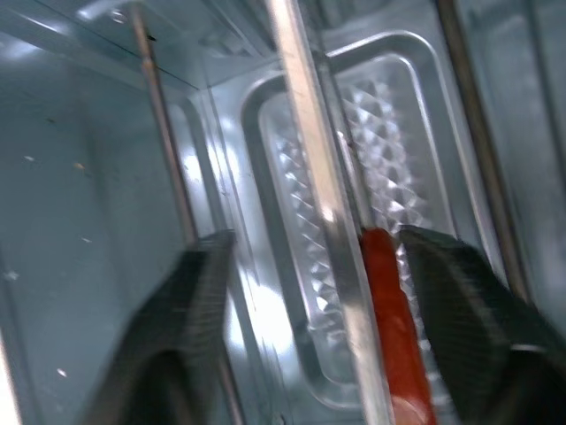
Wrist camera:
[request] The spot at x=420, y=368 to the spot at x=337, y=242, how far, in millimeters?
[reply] 34 millimeters
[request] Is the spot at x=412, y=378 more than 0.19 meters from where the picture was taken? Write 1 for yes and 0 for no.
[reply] 0
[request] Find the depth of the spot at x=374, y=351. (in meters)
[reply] 0.076 meters
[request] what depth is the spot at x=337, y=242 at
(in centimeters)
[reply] 7.8 centimeters
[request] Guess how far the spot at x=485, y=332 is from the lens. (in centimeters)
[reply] 6.0 centimeters
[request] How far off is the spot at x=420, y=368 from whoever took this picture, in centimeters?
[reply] 7.8 centimeters
